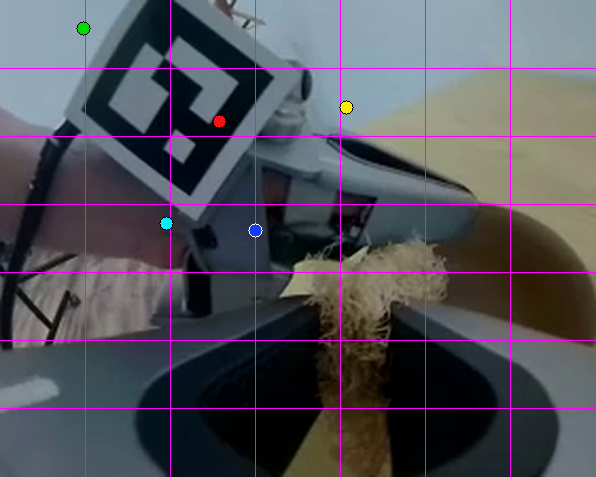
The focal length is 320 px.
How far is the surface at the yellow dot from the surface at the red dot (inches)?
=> 43.7
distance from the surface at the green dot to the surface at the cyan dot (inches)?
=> 98.5
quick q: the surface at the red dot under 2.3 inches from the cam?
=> No
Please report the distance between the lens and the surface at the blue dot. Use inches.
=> 4.7
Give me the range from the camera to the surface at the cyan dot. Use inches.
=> 5.8
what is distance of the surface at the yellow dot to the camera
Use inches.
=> 43.1
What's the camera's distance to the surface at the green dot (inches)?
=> 67.4
